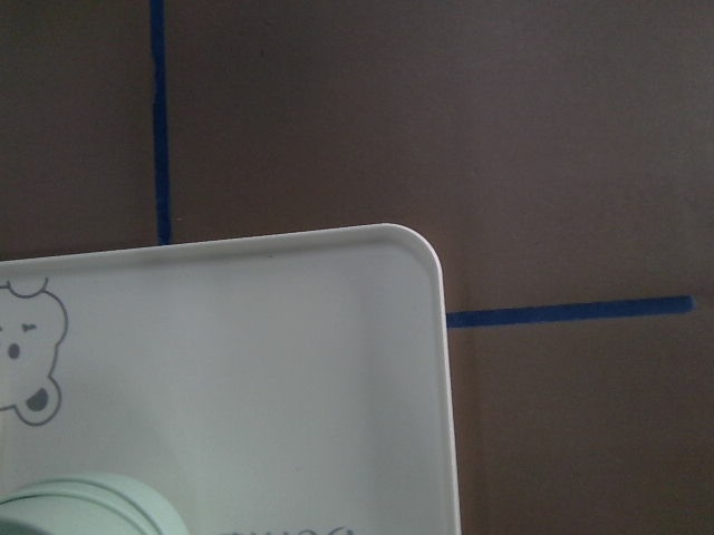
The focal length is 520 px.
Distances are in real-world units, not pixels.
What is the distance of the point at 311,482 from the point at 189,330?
124 millimetres

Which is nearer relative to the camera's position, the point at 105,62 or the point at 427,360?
the point at 427,360

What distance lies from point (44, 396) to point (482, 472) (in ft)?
0.946

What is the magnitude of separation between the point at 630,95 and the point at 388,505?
0.292 m

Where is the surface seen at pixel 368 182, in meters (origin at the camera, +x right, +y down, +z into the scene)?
(0.007, -0.054, 0.332)

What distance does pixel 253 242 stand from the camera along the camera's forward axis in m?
0.334

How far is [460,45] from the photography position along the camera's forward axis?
333 mm

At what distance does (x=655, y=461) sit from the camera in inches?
11.73

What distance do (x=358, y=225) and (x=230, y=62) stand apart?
144 mm

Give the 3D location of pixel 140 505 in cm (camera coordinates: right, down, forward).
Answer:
(-12.0, 13.2, 28.3)

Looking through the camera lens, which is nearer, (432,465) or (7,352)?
(432,465)

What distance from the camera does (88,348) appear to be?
1.124 feet

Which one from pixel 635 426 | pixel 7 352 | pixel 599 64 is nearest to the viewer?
pixel 635 426

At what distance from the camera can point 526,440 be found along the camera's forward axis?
0.307 metres

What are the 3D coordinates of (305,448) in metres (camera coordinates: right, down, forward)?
(-0.033, 0.114, 0.320)

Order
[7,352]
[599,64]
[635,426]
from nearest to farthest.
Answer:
[635,426]
[599,64]
[7,352]

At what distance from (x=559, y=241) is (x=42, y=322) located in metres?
0.342

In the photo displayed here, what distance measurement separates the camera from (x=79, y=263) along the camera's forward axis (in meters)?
0.346

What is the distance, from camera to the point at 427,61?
334mm

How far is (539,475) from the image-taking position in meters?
0.304

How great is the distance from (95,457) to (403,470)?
0.655ft

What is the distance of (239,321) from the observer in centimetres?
33.2

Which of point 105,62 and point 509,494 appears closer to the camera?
point 509,494
